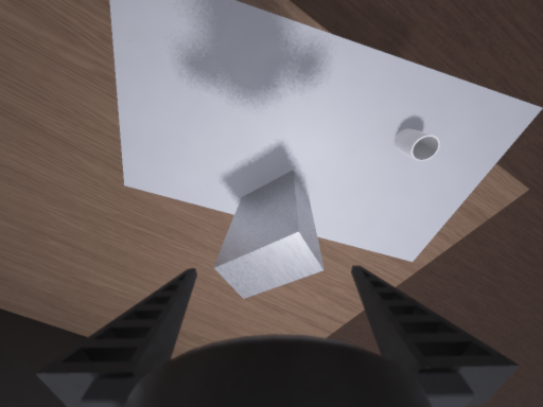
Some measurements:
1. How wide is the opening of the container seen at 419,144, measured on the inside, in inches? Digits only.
1.3
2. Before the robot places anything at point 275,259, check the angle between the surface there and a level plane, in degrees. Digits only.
0
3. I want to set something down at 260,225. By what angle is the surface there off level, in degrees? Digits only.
90
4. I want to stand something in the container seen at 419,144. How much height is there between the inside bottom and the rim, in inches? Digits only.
2.0
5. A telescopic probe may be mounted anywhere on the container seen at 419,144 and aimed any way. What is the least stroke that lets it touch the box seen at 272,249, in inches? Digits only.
6.4
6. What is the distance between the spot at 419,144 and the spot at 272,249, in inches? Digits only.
11.3
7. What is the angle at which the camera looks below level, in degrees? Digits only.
61
